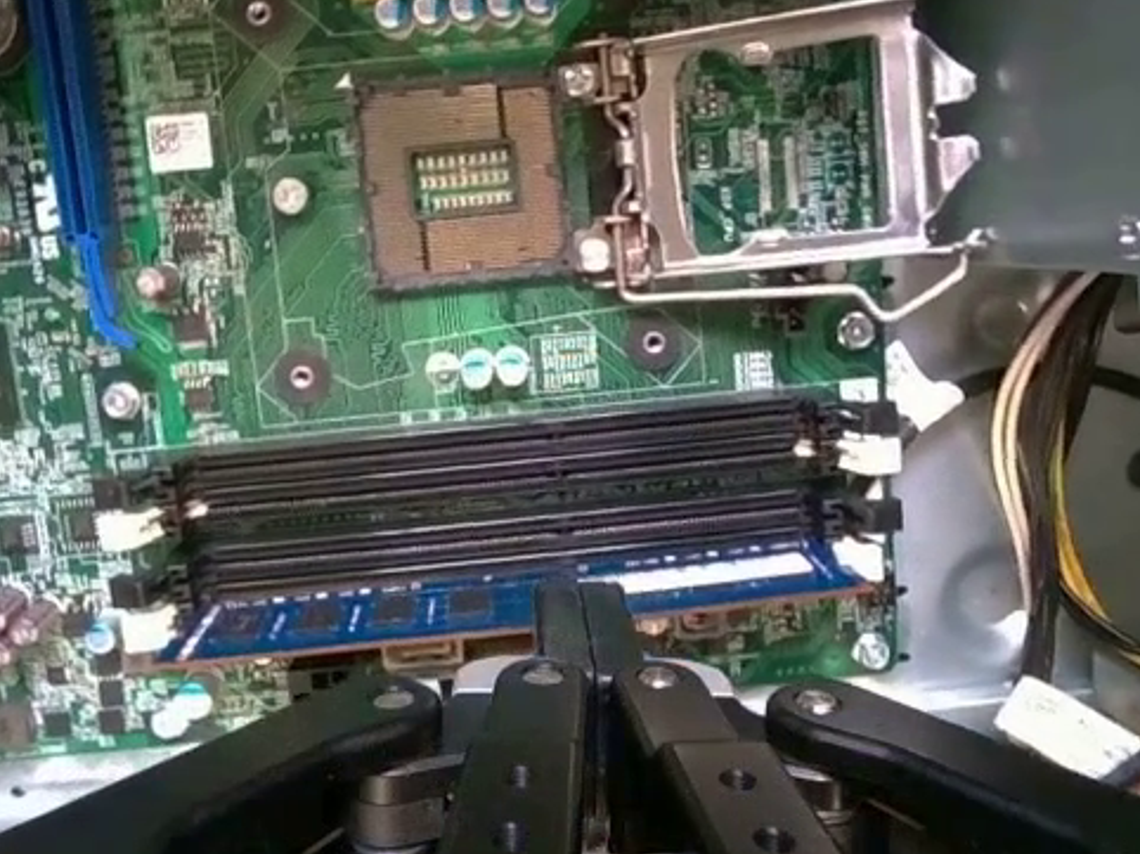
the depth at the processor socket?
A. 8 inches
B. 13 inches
A.
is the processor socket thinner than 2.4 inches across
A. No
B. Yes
B.
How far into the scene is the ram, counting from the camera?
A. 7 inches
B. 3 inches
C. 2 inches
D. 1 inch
A.
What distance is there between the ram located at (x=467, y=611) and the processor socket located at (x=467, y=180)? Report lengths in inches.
3 inches
